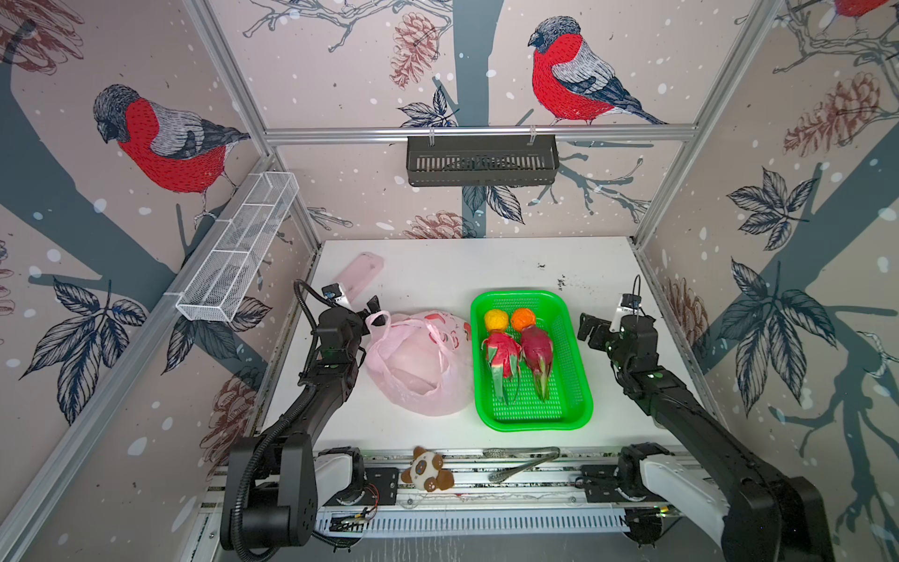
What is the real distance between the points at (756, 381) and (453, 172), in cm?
95.4
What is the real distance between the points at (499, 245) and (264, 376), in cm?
85.7
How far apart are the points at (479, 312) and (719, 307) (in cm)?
62.2
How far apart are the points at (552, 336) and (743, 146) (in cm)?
64.1
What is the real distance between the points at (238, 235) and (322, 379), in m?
0.459
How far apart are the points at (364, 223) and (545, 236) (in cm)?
66.8
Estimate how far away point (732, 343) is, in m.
0.847
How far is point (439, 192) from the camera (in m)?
1.147
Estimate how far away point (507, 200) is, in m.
1.193
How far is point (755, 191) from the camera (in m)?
0.769
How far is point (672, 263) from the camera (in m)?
1.126
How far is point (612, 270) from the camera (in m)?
1.159
